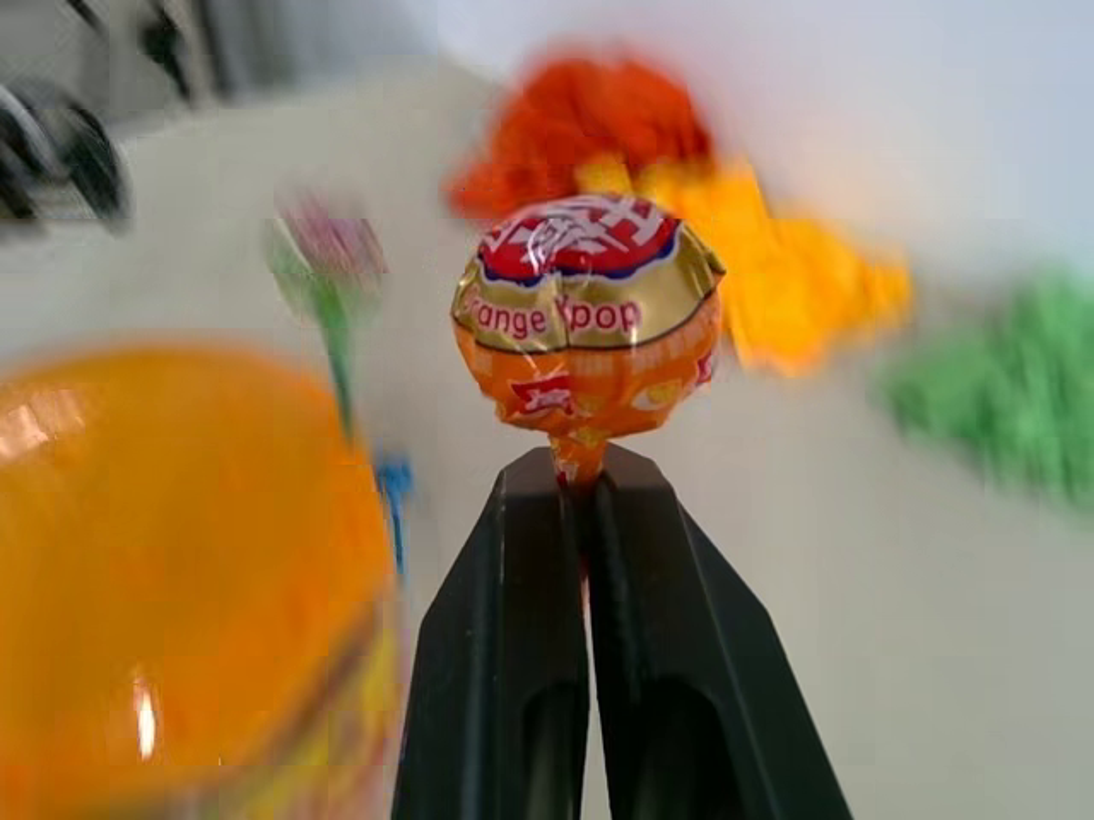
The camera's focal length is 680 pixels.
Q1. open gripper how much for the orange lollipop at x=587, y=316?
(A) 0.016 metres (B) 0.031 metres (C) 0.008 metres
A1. (B) 0.031 metres

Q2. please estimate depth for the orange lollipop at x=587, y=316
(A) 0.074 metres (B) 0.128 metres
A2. (A) 0.074 metres

